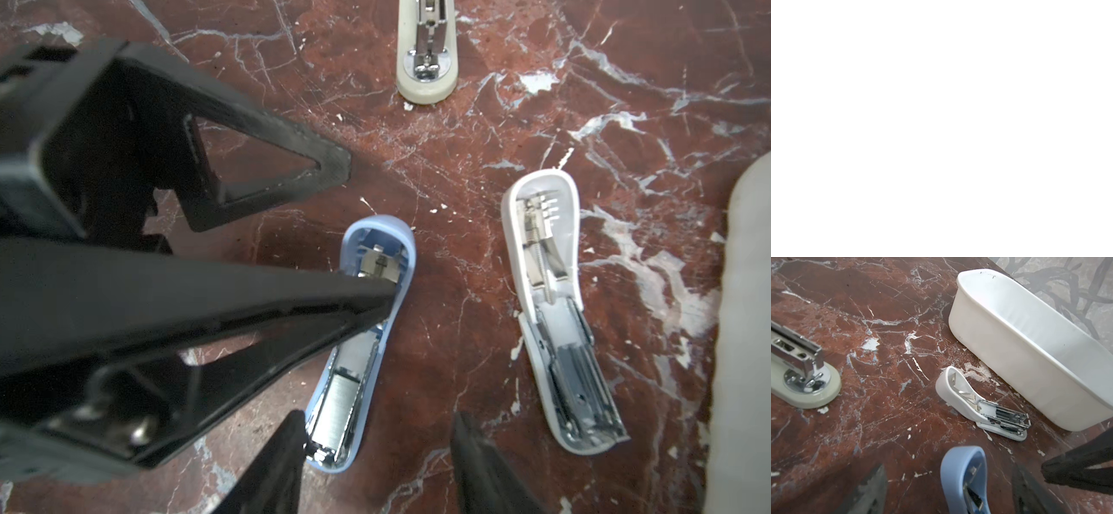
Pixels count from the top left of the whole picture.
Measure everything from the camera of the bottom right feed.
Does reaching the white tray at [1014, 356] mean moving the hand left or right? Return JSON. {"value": "right"}
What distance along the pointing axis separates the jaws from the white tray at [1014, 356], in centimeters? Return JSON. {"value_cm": 13.5}
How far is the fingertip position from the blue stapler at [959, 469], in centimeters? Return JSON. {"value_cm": 0.8}
